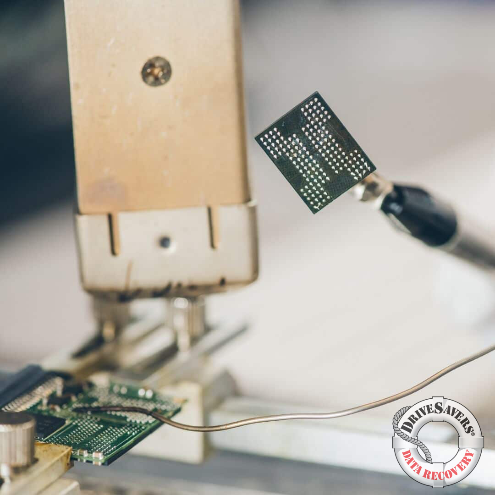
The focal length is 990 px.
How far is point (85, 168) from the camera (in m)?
0.192
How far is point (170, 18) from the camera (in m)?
0.187
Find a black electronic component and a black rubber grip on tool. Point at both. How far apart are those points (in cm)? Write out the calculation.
Black electronic component: at (315, 153), depth ≈ 18.2 cm
Black rubber grip on tool: at (420, 215), depth ≈ 19.3 cm
Offset across the image ≈ 2.4 cm
Depth offset = 19.3 - 18.2 = 1.1 cm
Total distance = sqrt(offset across the image^2 + depth offset^2) = sqrt(2.4^2 + 1.1^2) = 2.6 cm
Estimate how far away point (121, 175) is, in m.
0.192
